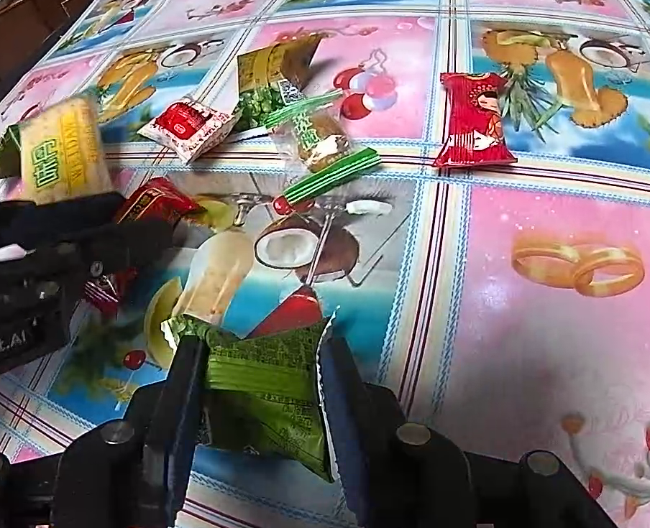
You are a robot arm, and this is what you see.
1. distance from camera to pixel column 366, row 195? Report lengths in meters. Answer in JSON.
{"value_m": 0.176}
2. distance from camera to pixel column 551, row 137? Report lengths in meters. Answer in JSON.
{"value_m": 0.174}
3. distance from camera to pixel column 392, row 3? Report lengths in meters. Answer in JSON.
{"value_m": 0.270}
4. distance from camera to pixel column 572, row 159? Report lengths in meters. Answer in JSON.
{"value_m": 0.166}
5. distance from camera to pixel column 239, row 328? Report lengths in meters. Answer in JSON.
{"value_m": 0.154}
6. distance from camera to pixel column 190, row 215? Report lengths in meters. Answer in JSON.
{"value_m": 0.190}
